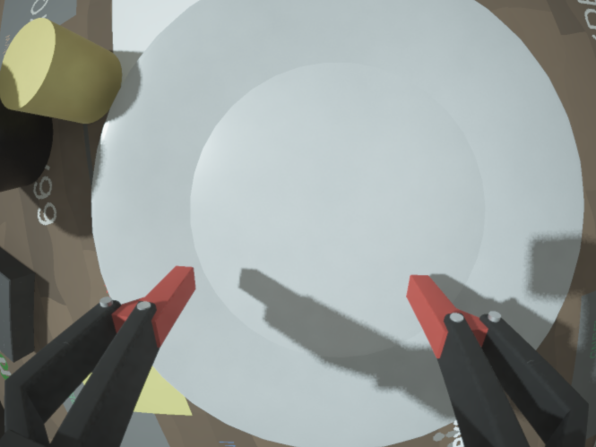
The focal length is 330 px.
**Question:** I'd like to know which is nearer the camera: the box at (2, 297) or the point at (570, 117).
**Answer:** point at (570, 117)

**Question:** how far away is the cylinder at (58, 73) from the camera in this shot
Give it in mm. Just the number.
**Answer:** 116

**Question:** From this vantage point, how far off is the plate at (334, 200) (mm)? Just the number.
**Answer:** 154

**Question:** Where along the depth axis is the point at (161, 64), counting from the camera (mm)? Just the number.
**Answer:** 144

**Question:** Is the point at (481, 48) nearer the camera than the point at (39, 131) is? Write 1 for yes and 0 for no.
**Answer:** 1

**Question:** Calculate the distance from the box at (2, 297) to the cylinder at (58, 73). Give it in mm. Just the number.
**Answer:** 163

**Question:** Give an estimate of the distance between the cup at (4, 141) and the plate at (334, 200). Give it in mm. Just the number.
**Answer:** 183

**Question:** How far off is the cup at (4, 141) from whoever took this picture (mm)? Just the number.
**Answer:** 130

